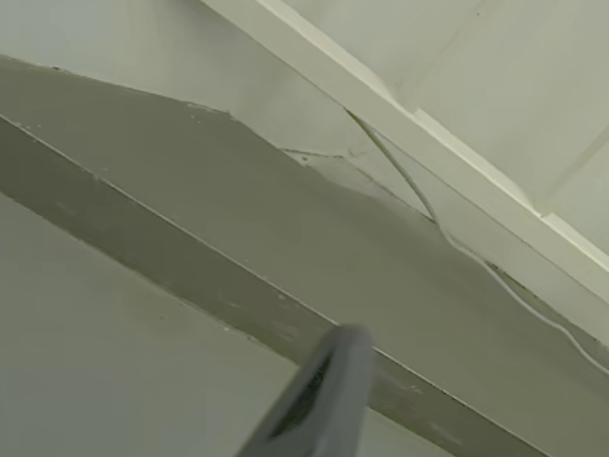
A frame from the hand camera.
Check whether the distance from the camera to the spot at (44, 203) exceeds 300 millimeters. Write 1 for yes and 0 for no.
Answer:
1
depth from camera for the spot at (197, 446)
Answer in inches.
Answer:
25.7
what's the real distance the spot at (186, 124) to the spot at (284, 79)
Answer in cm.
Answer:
13.9
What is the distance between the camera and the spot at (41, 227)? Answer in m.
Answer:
0.748
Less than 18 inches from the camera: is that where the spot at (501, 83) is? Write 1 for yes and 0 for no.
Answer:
0
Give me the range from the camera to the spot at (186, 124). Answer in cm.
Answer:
87.1
